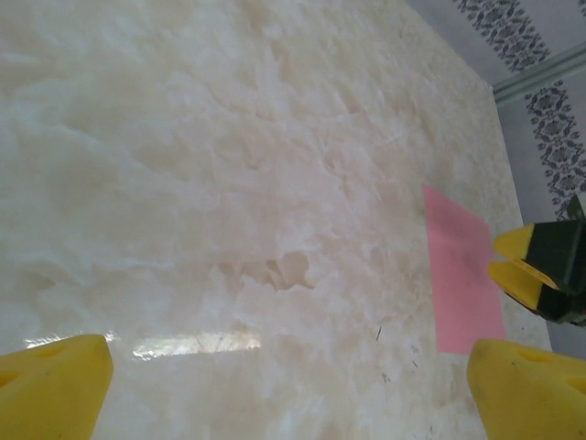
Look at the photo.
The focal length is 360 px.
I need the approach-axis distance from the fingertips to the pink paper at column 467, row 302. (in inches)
11 inches
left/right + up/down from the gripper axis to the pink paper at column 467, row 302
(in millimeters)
right 212 millimeters; down 201 millimeters
